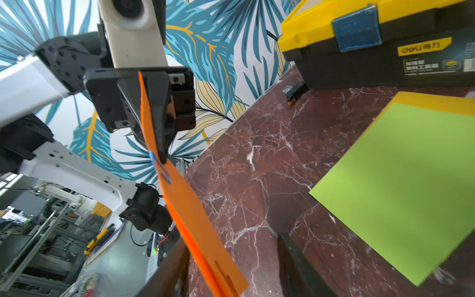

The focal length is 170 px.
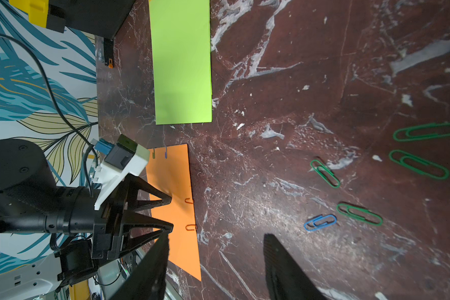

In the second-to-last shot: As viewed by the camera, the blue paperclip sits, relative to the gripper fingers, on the left.
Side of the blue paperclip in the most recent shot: right.
